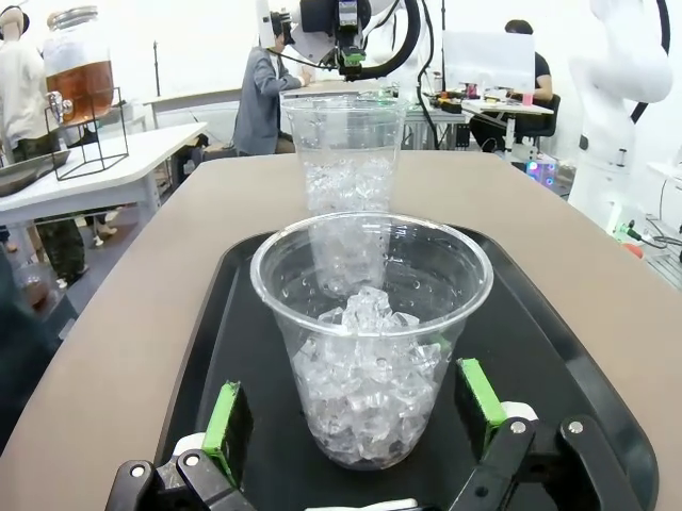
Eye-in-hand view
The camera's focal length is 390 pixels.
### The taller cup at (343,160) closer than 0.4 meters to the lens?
Yes

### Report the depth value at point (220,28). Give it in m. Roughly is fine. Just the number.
2.82

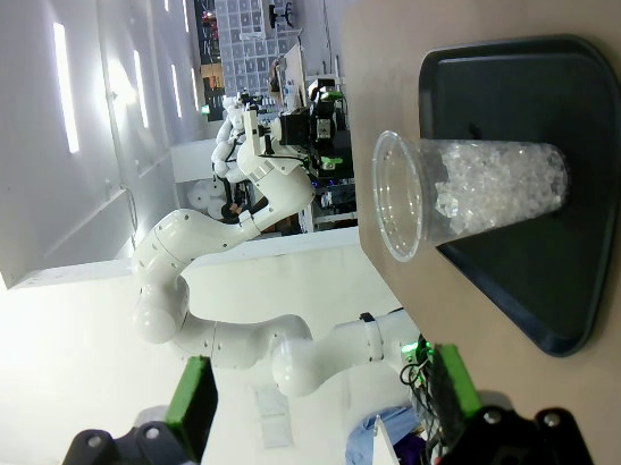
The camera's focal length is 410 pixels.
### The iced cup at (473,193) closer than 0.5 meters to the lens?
Yes

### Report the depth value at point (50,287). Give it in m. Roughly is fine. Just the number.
1.86

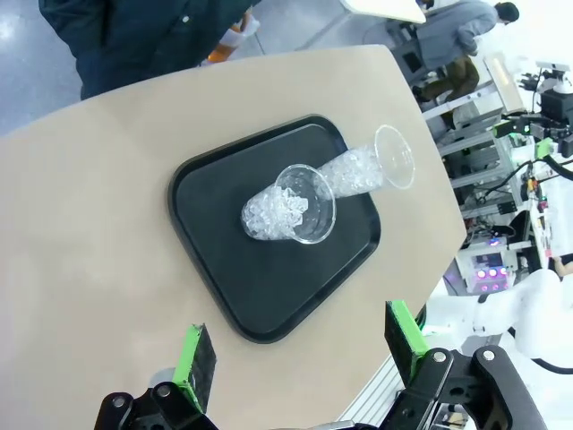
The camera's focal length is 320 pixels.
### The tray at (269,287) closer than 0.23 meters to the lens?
No

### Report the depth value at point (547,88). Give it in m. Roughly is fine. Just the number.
0.38

